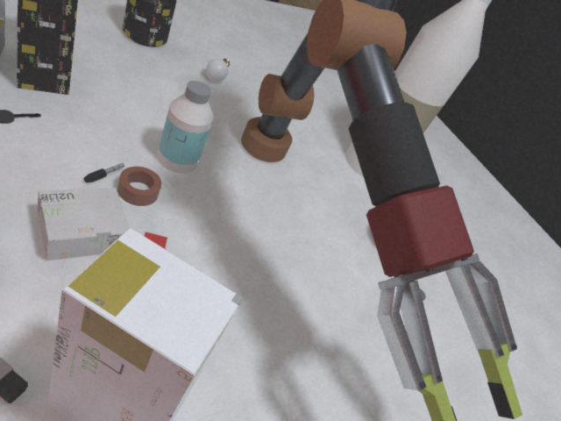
From where the picture was taken, the bottle located at [186, 129] is about 57 centimetres away.
Pixel [3, 88] lies at roughly 61 centimetres from the camera.
From the lens, pixel [5, 267] is about 44 centimetres away.
As the crow flies, the bottle located at [186, 129] to pixel [346, 67] is 25 centimetres.
Pixel [223, 310] has a depth from the camera of 30 centimetres.
The straight-line distance between pixel [223, 310] and pixel [184, 78] is 58 centimetres.
